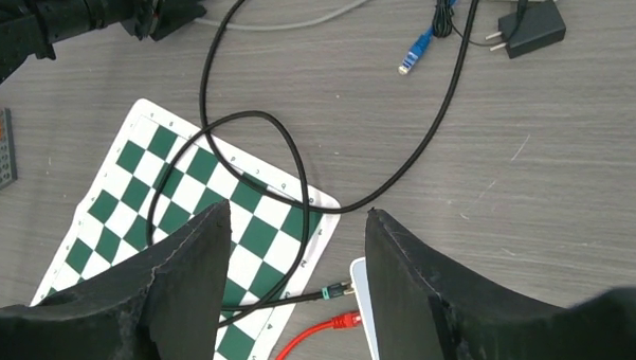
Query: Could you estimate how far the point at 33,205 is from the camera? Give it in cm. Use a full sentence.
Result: The point at 33,205 sits 64.5 cm from the camera.
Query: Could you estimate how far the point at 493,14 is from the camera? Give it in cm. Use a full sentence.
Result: The point at 493,14 sits 45.7 cm from the camera.
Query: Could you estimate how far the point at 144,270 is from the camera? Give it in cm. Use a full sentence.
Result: The point at 144,270 sits 8.9 cm from the camera.
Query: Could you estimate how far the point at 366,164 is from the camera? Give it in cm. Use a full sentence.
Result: The point at 366,164 sits 47.6 cm from the camera.
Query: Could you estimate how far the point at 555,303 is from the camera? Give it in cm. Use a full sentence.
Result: The point at 555,303 sits 39.3 cm from the camera.
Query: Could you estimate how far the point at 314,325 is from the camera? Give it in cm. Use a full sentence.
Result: The point at 314,325 sits 46.3 cm from the camera.
